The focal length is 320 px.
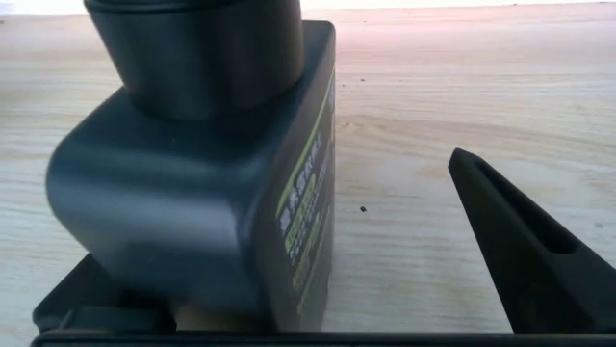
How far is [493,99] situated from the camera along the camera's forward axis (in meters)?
0.230

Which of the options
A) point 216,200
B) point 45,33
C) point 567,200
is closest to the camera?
point 216,200

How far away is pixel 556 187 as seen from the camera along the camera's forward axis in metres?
0.171

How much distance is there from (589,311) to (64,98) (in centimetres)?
35.2

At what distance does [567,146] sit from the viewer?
0.627 ft

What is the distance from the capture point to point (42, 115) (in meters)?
0.258

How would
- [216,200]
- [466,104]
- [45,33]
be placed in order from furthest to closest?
1. [45,33]
2. [466,104]
3. [216,200]

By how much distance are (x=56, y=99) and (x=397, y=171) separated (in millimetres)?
292

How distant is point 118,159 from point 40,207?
0.654 feet

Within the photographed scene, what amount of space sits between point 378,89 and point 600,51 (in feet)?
0.614

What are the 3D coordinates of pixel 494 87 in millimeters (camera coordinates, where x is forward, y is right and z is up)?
(240, 142, 66)

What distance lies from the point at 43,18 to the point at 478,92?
0.524 metres

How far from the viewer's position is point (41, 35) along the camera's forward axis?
0.372 m

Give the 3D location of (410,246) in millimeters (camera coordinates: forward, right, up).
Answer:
(151, 49, -35)

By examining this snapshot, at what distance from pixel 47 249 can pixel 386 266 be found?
177 millimetres

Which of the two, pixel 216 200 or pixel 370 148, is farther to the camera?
pixel 370 148

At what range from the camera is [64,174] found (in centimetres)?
4.7

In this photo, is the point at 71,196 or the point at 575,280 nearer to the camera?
the point at 71,196

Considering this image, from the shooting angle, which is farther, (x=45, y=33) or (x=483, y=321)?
(x=45, y=33)

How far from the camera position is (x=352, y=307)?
13.2 centimetres

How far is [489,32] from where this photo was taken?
293mm

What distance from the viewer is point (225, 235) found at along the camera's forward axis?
0.043 metres

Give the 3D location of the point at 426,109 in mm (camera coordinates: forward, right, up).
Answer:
(227, 86, 46)
